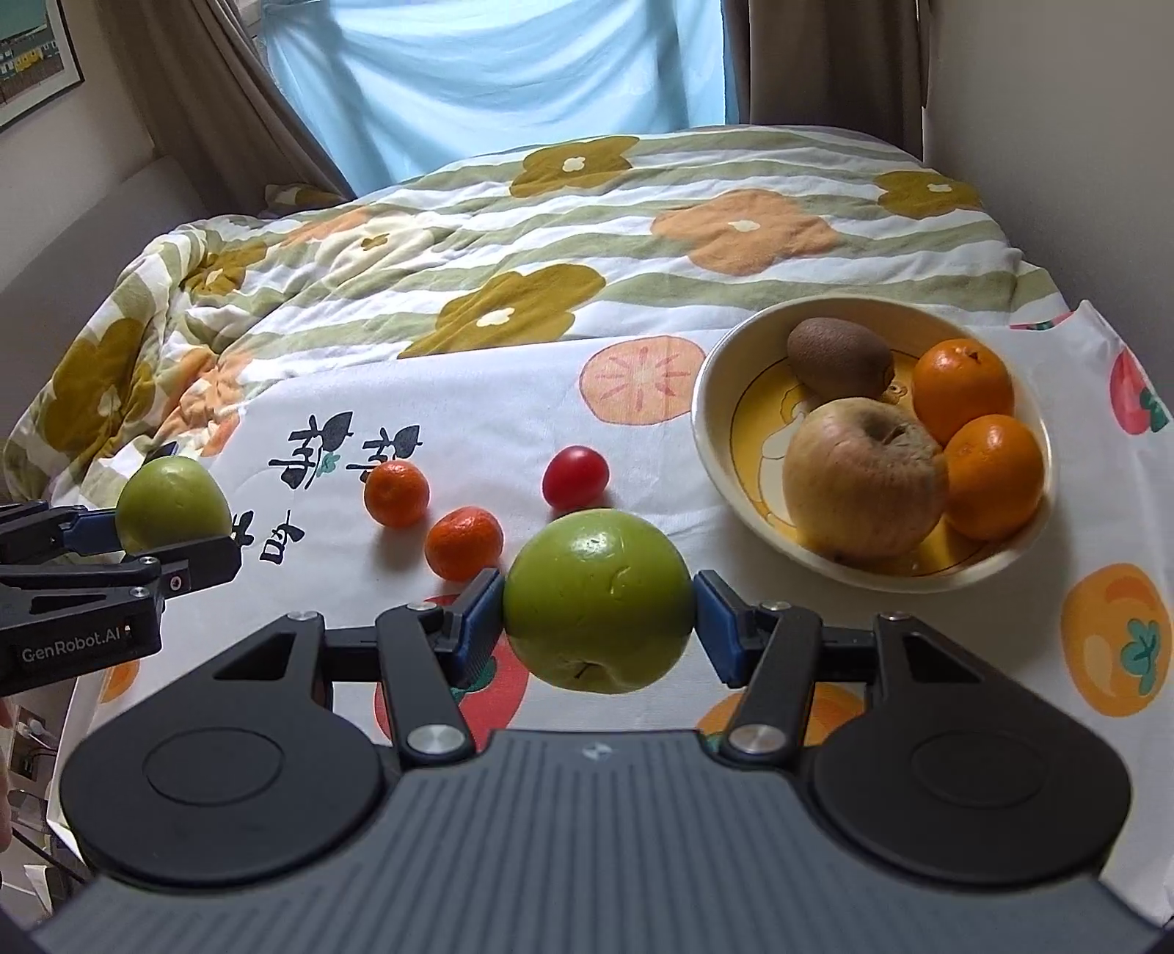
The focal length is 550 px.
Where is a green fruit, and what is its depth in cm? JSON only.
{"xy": [601, 591], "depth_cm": 12.0}
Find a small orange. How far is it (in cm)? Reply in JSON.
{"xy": [462, 541], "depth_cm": 24.7}
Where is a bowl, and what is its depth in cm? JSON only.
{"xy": [748, 398], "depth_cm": 30.0}
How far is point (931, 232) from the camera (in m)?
0.696
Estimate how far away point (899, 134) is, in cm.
111.1
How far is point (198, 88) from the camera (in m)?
1.041
